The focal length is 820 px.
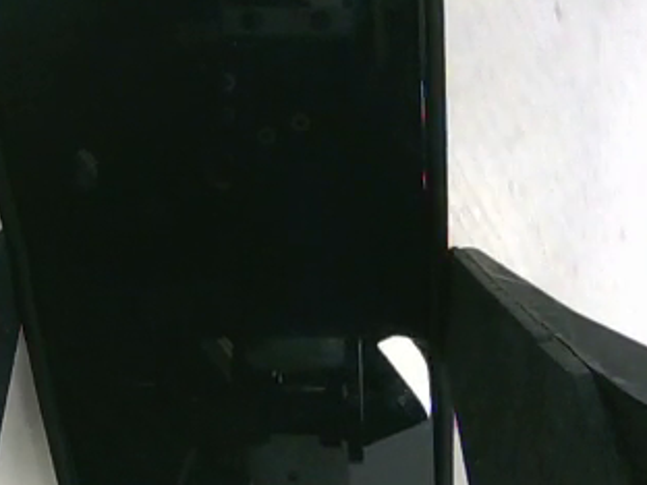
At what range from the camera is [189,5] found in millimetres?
122

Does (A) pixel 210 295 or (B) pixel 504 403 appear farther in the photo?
(A) pixel 210 295

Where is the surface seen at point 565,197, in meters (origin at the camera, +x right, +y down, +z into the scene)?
(0.049, -0.009, 0.170)

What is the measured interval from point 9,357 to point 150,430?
3.0 centimetres

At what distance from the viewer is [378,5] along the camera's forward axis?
0.127 metres

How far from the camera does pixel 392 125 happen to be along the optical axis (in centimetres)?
13.4

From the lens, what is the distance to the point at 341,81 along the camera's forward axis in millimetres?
130

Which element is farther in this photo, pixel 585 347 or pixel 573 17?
pixel 573 17

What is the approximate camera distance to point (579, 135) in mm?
165

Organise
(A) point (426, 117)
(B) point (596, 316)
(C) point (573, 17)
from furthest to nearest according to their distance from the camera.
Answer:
1. (B) point (596, 316)
2. (C) point (573, 17)
3. (A) point (426, 117)

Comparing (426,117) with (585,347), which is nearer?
(585,347)

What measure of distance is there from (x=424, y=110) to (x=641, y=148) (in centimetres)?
6.0

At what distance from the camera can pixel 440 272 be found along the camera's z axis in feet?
0.475

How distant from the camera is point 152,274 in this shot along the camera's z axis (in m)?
0.138

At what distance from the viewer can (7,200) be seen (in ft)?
0.428

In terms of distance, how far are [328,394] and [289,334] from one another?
0.014 m

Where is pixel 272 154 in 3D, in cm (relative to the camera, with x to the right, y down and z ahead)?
(-0.8, -1.4, 13.3)

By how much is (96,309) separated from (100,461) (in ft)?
0.100

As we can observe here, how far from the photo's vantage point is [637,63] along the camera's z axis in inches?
6.38

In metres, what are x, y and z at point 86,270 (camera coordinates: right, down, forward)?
(-0.040, 0.005, 0.136)

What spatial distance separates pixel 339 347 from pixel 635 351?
0.057 meters

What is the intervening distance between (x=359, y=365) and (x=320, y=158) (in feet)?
0.127

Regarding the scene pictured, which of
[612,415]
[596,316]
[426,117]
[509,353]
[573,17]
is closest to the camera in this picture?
[612,415]
